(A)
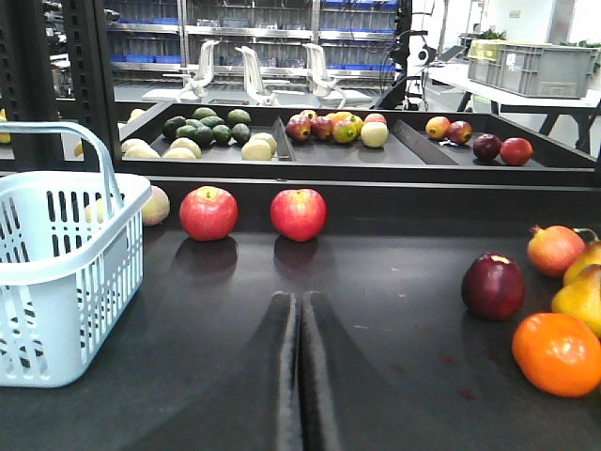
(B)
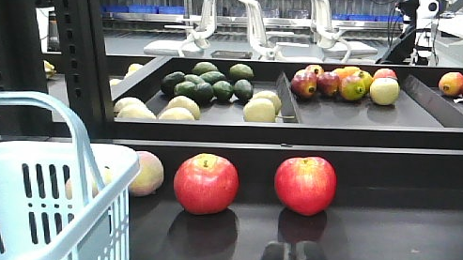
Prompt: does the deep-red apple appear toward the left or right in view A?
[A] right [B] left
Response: B

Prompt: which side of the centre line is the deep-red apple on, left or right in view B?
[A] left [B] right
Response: B

